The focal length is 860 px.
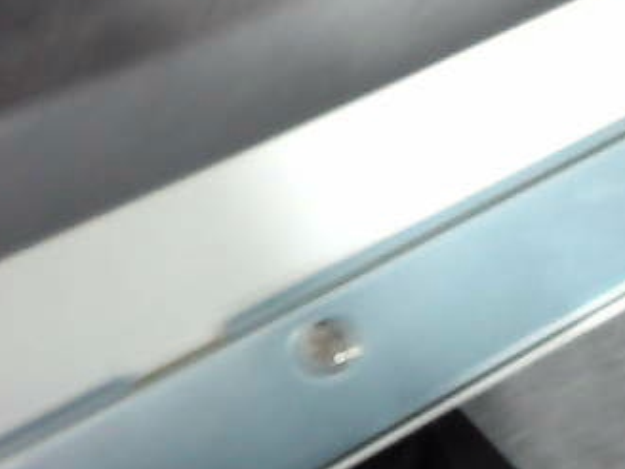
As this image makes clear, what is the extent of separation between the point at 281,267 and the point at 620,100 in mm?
52

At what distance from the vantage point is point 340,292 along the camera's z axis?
107 millimetres

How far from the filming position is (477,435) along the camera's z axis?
111 mm

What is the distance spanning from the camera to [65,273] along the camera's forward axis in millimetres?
109

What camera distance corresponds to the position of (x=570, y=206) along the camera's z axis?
0.110 meters

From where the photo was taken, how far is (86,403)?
0.104m

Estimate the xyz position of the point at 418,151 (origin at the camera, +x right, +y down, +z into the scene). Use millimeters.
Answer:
(14, -11, 113)

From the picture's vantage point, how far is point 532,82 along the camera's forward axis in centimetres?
11.6

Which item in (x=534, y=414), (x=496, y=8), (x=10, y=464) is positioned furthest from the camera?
(x=496, y=8)

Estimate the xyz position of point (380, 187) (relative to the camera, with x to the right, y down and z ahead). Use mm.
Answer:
(9, -6, 112)

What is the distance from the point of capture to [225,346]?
10.5 cm

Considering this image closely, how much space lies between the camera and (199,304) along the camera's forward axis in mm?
107

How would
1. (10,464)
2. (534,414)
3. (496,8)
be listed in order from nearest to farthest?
1. (10,464)
2. (534,414)
3. (496,8)

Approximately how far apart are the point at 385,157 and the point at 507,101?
19mm

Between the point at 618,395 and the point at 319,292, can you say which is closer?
the point at 319,292

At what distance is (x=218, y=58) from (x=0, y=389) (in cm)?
9.5

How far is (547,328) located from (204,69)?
0.329 ft

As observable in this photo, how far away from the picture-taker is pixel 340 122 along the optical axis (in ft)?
0.377

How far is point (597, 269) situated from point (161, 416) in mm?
57

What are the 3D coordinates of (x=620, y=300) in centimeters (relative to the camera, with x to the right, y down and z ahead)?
(4.0, 0.9, 10.8)

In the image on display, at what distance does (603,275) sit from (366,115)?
1.48 inches

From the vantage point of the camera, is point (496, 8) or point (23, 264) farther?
point (496, 8)

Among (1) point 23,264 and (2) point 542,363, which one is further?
(2) point 542,363
